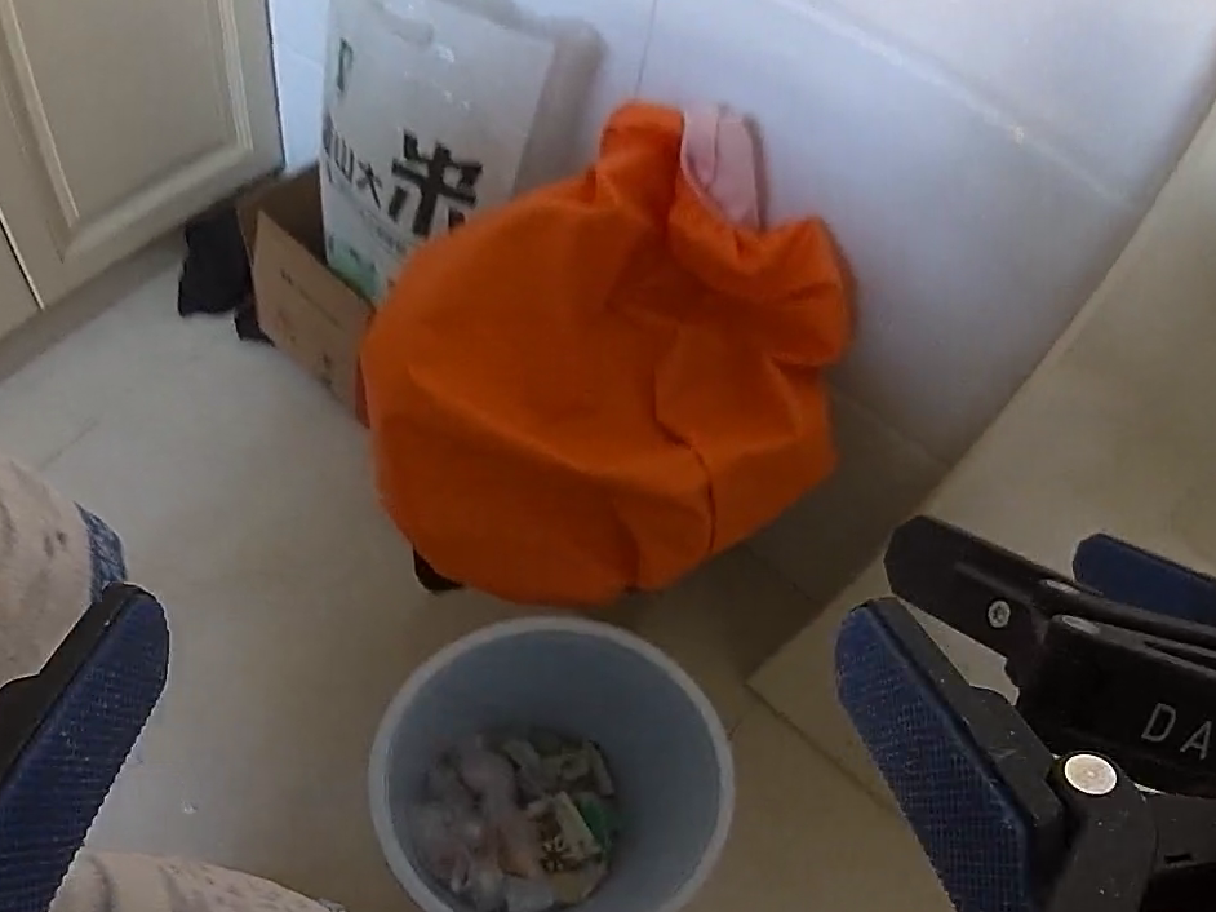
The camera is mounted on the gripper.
Is the breadth of the stuffed orange bag located at column 598, row 395 smaller than 90 cm? (yes/no)
Answer: Yes
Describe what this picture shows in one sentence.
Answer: A gripper's blue-padded fingers frame a bulging orange fabric item and a light blue bin with litter in it, with a white sack and a cardboard box near a tiled wall.
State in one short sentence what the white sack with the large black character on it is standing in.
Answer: The white sack is standing in a cardboard box.
Tell me the distance from the camera to the cardboard box located at column 301, row 305. (Unit: cm)
Answer: 88.8 cm
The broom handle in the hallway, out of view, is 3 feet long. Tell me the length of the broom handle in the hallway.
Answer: The broom handle is 3 feet long.
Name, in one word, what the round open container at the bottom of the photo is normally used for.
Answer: Trash
